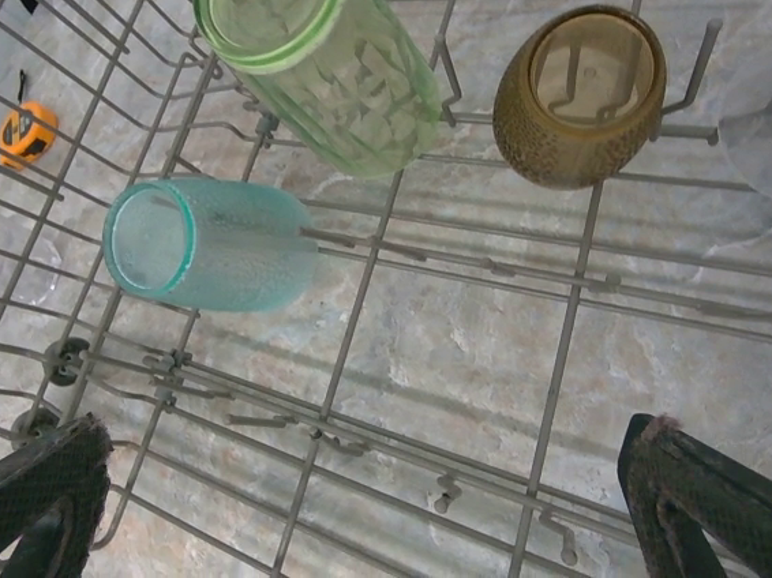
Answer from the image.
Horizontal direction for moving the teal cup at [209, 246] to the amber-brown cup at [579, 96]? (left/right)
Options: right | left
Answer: right
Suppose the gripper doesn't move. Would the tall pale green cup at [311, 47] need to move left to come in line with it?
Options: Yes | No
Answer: No
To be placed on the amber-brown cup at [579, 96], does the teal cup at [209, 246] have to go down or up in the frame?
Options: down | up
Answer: up
